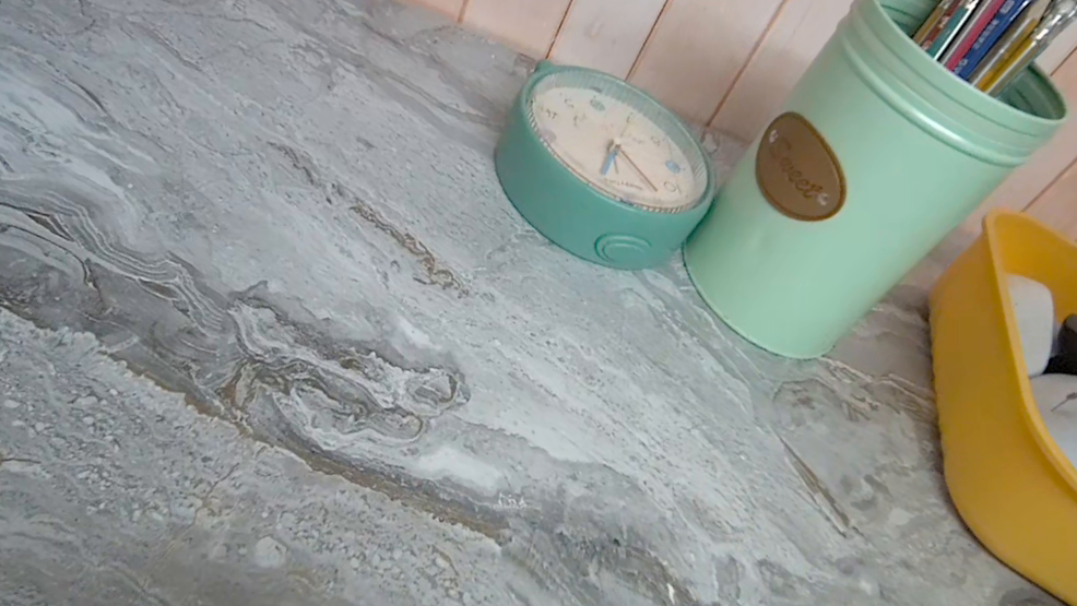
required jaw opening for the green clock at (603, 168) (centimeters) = 11.1
